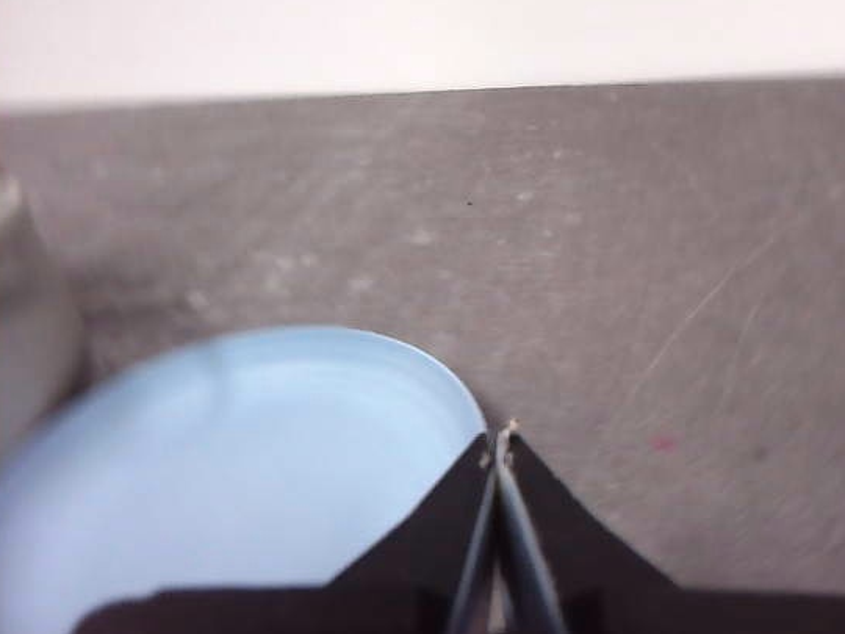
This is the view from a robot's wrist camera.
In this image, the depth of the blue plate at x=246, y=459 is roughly 12.3 in.
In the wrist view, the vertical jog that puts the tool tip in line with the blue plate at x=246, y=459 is 3.9 in down.
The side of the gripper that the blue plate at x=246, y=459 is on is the left.
